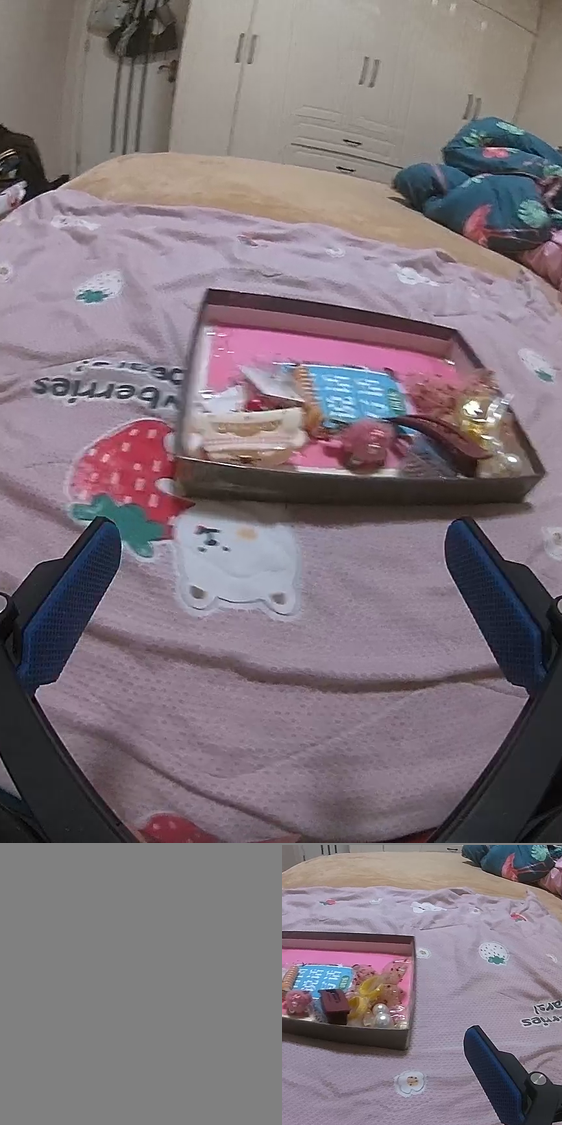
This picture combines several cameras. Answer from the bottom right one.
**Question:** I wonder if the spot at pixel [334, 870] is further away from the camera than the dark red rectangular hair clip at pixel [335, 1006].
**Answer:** yes

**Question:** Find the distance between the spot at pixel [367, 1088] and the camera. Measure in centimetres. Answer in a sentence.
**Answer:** The camera is separated from the spot at pixel [367, 1088] by 24.0 cm.

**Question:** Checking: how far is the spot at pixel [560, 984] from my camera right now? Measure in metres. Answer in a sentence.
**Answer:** From the lens, the spot at pixel [560, 984] is about 0.389 m away.

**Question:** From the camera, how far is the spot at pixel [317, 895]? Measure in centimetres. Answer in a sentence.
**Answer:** The spot at pixel [317, 895] sits 67.8 cm from the camera.

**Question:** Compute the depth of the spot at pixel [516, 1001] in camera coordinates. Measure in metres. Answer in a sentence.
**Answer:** The distance between the lens and the spot at pixel [516, 1001] is 0.362 m.

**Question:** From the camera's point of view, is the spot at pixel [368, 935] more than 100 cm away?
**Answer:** no

